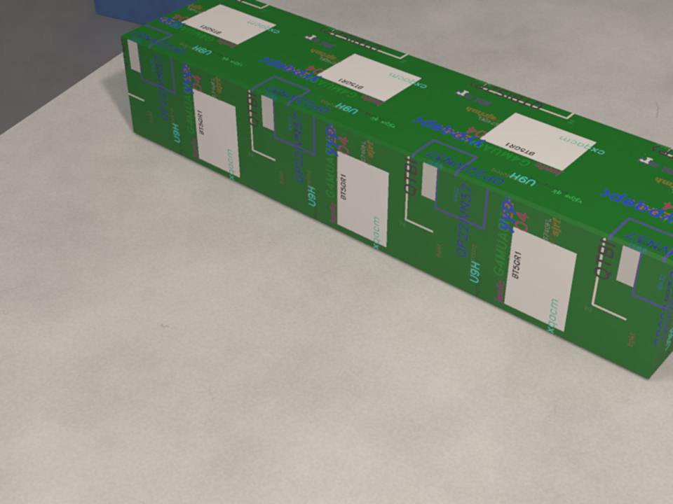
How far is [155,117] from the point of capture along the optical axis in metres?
0.340

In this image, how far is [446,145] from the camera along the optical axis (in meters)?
0.278

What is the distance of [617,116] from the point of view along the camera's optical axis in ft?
1.187

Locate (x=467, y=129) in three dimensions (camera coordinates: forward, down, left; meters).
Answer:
(0.285, -0.033, -0.035)

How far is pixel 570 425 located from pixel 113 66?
0.226 m

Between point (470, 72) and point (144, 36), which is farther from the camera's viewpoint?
point (470, 72)

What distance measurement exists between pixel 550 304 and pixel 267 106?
0.097 meters

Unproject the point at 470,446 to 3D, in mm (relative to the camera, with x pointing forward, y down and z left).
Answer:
(243, 44, -30)

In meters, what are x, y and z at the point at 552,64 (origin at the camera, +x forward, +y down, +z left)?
(0.393, -0.069, -0.079)

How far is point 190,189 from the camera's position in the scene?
0.327 metres

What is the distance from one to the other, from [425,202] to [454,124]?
2.4 cm

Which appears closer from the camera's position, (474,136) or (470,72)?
(474,136)

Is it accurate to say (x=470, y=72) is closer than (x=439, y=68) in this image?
No

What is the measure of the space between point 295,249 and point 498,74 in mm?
126

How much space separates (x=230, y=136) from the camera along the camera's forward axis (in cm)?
32.0

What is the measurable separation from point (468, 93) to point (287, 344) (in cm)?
8.9

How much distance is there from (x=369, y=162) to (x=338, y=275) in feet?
0.105

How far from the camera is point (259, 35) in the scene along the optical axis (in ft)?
1.085

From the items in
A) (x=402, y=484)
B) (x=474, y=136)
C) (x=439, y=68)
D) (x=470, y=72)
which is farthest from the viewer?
(x=470, y=72)

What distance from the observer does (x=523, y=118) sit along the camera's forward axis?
0.289 meters

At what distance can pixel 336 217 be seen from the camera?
306 mm

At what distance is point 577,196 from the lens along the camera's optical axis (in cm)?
25.9

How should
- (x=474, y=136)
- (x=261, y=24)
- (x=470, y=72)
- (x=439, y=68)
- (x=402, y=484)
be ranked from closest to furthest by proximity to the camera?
(x=402, y=484)
(x=474, y=136)
(x=439, y=68)
(x=261, y=24)
(x=470, y=72)
